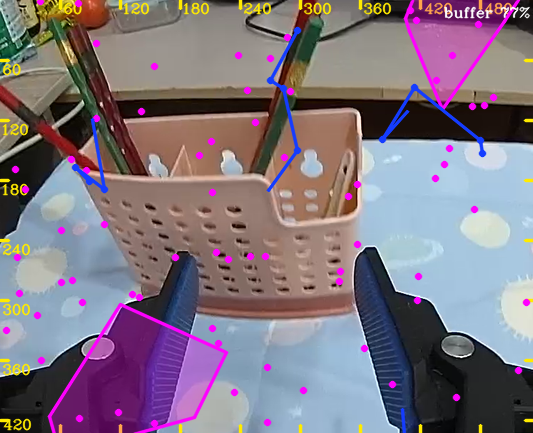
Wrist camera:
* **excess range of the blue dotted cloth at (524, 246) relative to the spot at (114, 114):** 4.6 centimetres
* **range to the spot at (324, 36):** 60.7 centimetres
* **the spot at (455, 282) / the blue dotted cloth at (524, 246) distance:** 7.9 centimetres
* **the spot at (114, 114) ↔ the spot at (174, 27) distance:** 49.1 centimetres
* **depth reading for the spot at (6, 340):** 35.0 centimetres
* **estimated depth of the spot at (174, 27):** 71.4 centimetres
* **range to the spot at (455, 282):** 33.5 centimetres
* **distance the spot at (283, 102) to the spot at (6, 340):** 33.6 centimetres
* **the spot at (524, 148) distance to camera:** 43.5 centimetres
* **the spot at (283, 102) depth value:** 20.7 centimetres
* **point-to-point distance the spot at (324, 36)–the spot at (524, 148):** 33.1 centimetres
